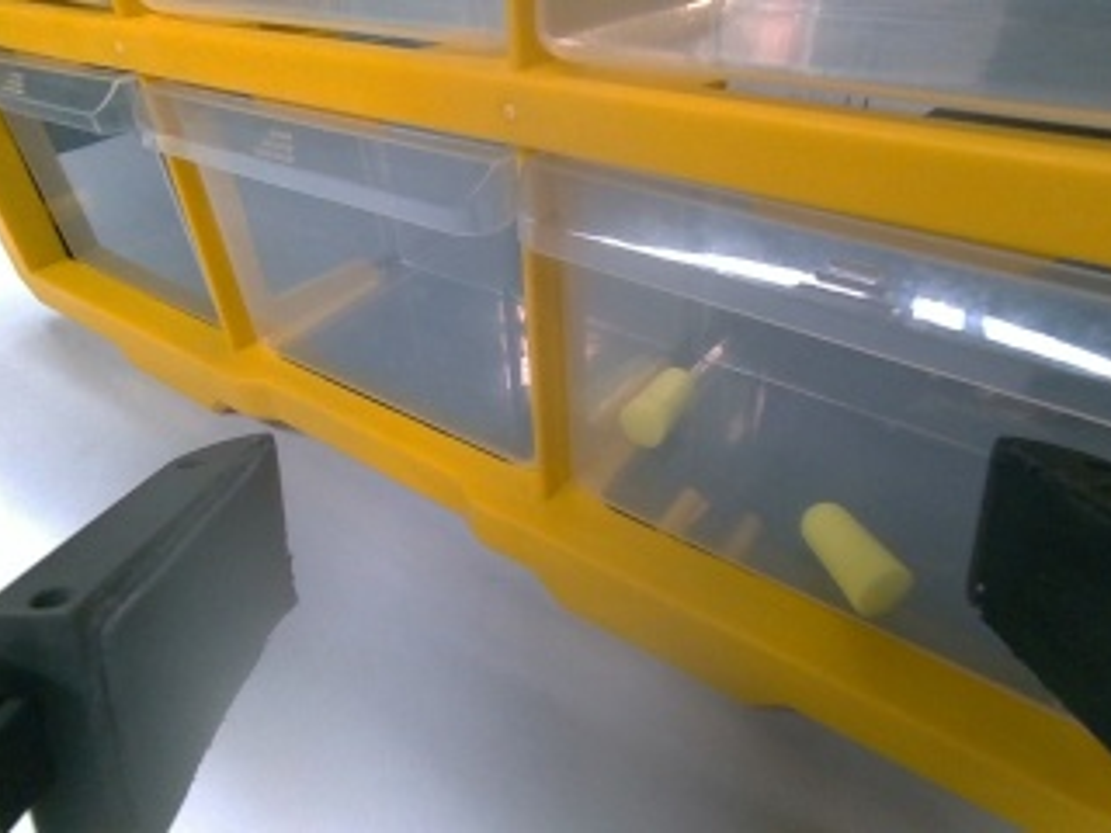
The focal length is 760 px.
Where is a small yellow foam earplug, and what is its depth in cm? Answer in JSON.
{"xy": [869, 570], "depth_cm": 13.8}
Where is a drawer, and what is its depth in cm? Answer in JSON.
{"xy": [64, 102], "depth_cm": 20.1}
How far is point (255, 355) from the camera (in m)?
0.233
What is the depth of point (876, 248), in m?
0.100
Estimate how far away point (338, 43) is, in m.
0.143
